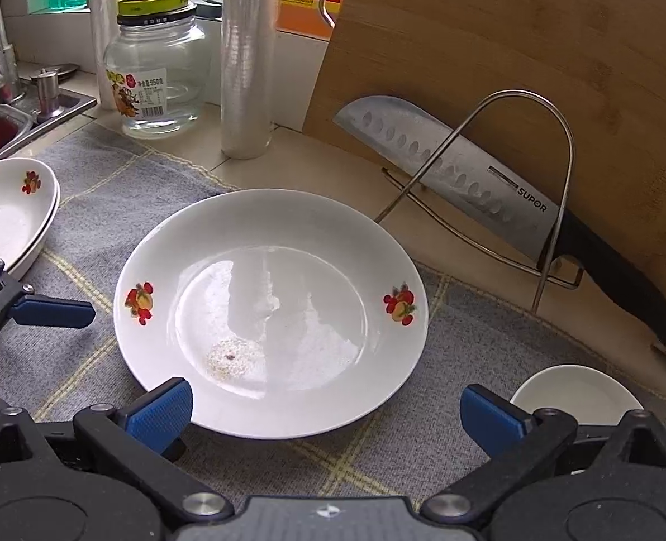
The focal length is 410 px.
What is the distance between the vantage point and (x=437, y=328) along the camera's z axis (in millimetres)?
270

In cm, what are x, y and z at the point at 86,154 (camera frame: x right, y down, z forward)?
(-24.8, -12.0, 35.5)

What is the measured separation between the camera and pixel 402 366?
21.3 cm

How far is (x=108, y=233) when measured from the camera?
285mm

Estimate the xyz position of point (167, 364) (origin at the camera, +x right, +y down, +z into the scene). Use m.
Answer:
(-0.090, 0.050, 0.209)

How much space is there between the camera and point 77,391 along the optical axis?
20.3 cm

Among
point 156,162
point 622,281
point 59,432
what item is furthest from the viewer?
point 156,162

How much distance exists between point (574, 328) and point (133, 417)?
1.008ft

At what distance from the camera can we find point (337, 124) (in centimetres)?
30.4

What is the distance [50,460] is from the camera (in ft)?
0.189

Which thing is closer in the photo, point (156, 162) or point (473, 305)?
point (473, 305)

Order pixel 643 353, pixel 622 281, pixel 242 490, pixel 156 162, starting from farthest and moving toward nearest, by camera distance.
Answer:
pixel 156 162 → pixel 643 353 → pixel 622 281 → pixel 242 490

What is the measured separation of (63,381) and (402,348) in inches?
7.96

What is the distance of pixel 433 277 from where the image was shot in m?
0.298

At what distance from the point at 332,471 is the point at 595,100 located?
277 mm

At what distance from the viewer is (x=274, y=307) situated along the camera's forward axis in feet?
0.852

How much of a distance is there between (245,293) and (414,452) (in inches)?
5.63

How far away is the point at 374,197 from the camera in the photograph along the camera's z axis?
0.363m

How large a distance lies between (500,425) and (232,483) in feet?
0.474

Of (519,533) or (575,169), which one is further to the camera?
(575,169)

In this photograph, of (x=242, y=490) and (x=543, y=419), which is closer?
(x=543, y=419)

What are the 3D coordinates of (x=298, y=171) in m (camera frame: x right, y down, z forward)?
(-0.032, -0.092, 0.379)

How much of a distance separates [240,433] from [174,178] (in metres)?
0.247
